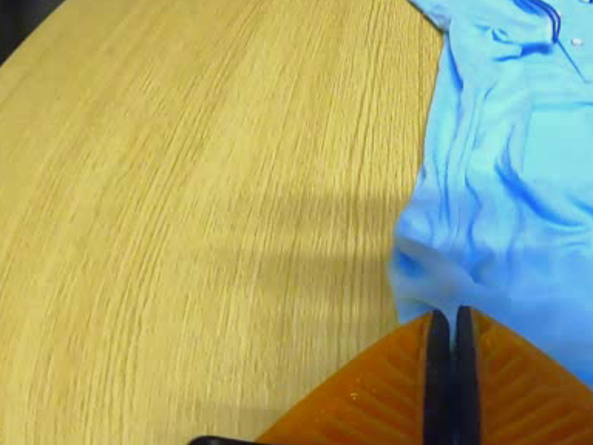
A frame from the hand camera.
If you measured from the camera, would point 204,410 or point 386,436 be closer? point 386,436
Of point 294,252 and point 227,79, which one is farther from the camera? point 227,79
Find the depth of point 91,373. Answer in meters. 0.259 m
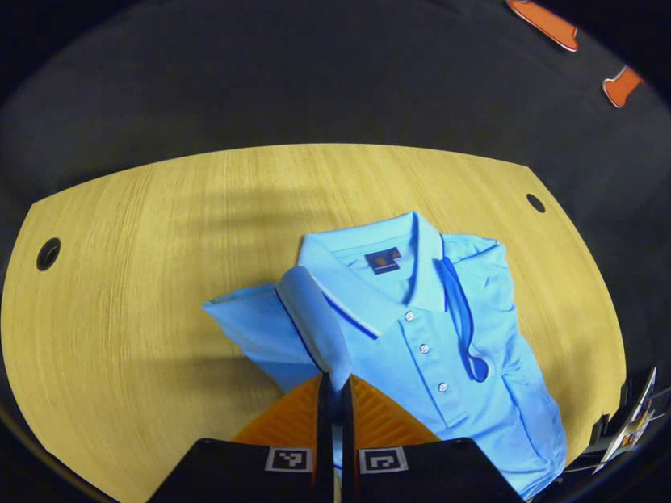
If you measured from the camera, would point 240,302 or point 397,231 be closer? point 240,302
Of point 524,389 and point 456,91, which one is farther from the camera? point 456,91
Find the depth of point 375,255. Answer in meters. 0.264 m
